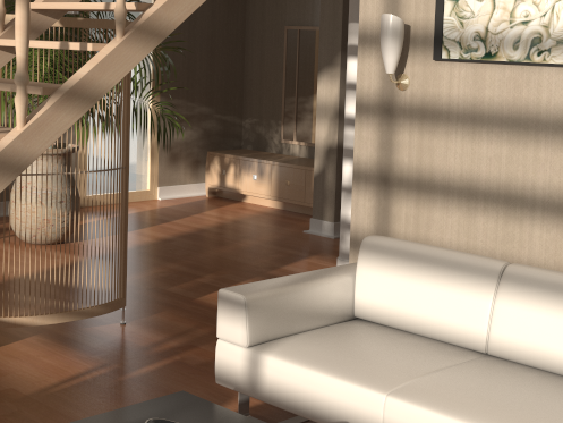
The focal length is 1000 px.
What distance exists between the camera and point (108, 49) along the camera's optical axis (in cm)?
391

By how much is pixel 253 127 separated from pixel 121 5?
6497 millimetres

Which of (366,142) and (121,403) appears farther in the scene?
(366,142)

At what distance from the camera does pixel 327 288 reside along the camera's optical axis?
167 inches

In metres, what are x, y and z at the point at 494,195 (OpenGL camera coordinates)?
(0.94, 0.07, -4.37)

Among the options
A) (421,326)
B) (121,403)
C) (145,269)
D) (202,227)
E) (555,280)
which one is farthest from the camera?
(202,227)

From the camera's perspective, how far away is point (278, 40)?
1002 centimetres

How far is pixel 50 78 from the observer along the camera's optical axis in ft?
24.5

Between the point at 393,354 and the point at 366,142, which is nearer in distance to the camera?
the point at 393,354

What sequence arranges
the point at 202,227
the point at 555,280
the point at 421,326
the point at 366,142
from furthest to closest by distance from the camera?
1. the point at 202,227
2. the point at 366,142
3. the point at 421,326
4. the point at 555,280

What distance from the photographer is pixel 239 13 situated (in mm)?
10259

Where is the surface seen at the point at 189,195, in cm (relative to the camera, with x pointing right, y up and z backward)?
(-91, 16, -1011)

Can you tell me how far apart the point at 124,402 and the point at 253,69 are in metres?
6.32

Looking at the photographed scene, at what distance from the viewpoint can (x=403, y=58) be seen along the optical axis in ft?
15.3

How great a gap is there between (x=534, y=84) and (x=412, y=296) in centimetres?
103

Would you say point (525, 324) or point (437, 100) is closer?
point (525, 324)

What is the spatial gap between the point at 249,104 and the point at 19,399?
6313mm

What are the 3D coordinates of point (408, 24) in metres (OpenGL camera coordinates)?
(0.59, 0.87, -4.63)

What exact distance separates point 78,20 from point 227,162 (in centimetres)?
490

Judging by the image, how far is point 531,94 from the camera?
4187 millimetres

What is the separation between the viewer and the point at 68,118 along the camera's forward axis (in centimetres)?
381

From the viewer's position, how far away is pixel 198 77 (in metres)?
10.0

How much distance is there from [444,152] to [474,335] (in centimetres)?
98
